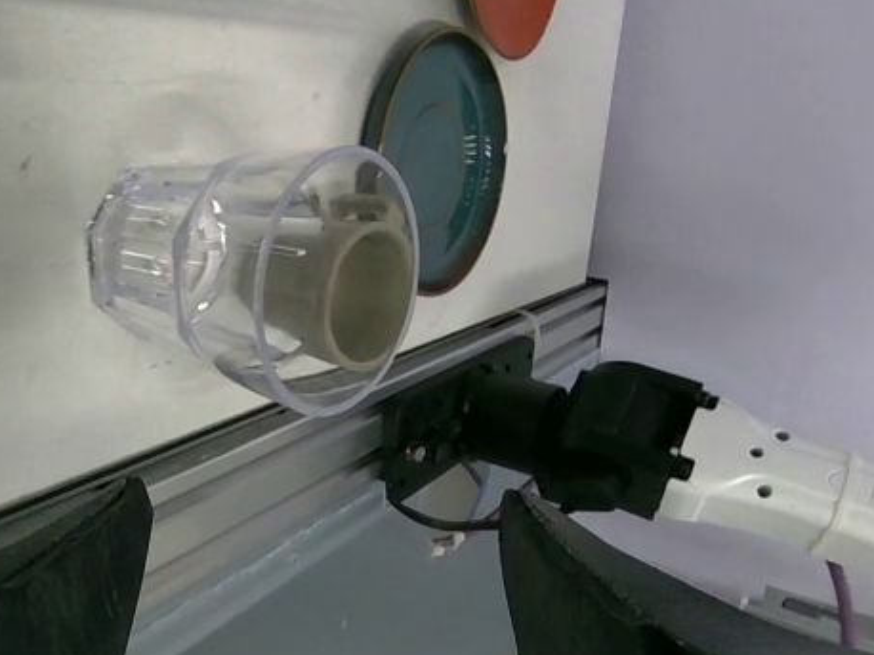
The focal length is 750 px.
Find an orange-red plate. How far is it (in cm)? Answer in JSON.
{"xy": [514, 14], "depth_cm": 43.4}
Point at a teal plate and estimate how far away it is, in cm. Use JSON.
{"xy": [437, 115], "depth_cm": 40.4}
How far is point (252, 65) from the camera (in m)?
0.295
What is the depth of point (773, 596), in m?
0.719
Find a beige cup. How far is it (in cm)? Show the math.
Pixel: (340, 272)
Edge pixels: (322, 359), (359, 193)
Span in the image = sqrt((359 - 322)**2 + (359 - 193)**2) = 170 px
Actual span ~ 6.4 cm
Distance = focal length * actual span / span in the image = 750 * 6.4 / 170 = 28.2 cm
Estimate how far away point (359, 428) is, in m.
0.426
